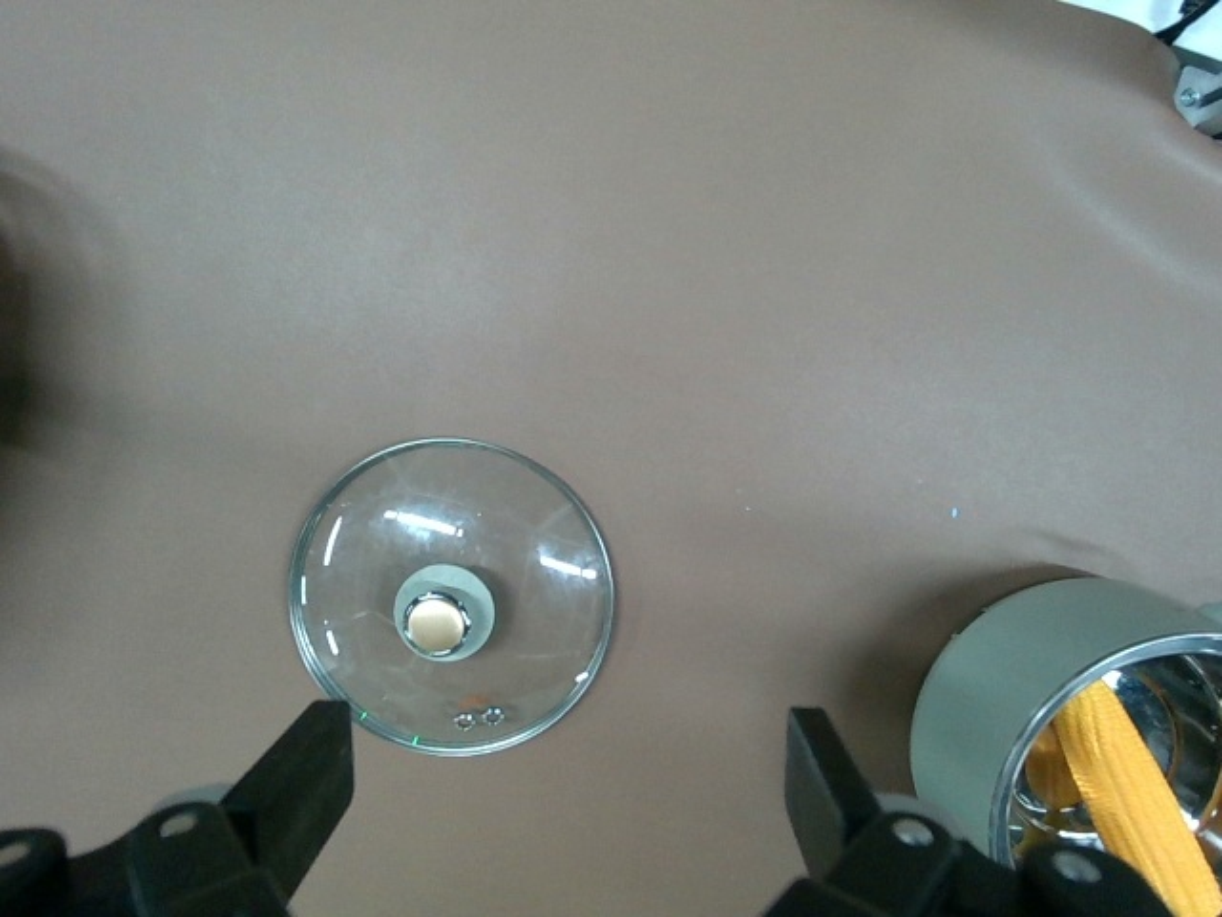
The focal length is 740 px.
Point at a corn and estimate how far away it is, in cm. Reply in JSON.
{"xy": [1117, 784], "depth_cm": 49.8}
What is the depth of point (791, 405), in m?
0.54
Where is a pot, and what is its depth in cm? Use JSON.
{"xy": [984, 696], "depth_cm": 47.8}
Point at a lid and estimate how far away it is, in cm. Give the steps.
Pixel: (543, 572)
Edges: (337, 481), (568, 712)
Apparent size = sqrt((568 - 337)^2 + (712 - 481)^2) = 327 px
Actual size ≈ 24.4 cm
Distance from the camera = focal length * actual size / apparent size = 740 * 24.4 / 327 = 55.2 cm
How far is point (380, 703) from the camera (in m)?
0.56
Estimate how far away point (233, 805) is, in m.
0.12
